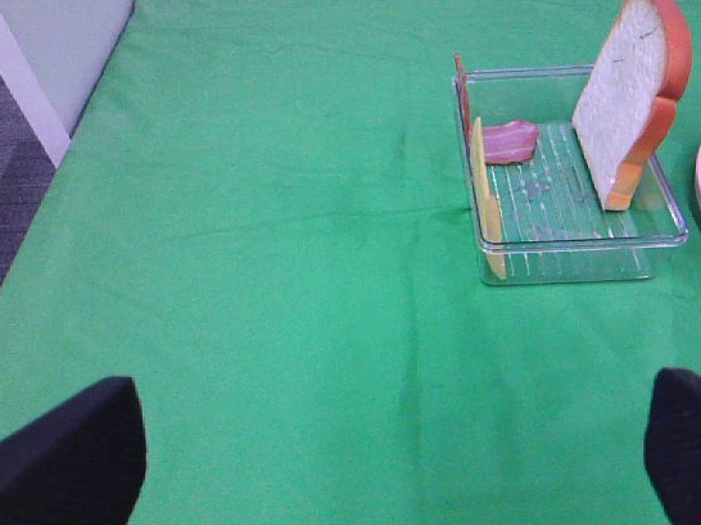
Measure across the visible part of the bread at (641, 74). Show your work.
Real span: about 13.5 cm
Edge pixels: (594, 182), (674, 1)
Apparent span = sqrt((674 - 594)^2 + (182 - 1)^2) = 198 px
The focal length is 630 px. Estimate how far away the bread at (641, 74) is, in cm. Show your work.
Distance = focal length * real span / apparent span = 630 * 13.5 / 198 = 43.0 cm
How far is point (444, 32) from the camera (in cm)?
64.4
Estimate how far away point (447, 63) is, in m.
0.61
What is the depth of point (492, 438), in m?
0.37
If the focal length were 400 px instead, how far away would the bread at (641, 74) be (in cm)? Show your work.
Distance = focal length * real span / apparent span = 400 * 13.5 / 198 = 27.3 cm
